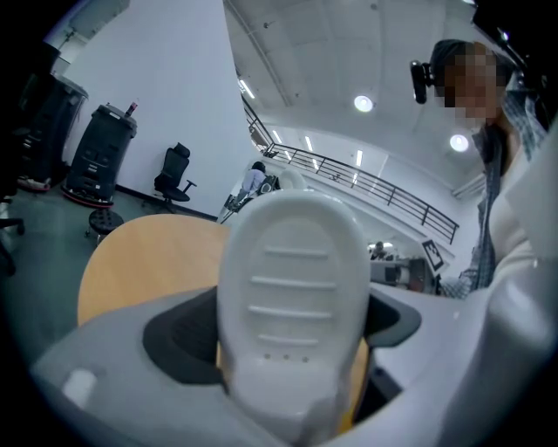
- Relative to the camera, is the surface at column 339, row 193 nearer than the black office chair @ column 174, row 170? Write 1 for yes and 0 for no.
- 0
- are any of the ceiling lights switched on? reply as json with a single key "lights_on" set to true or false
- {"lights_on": true}
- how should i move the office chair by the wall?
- roll it gently by its backrest
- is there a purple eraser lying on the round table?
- no, there's no purple eraser on it.
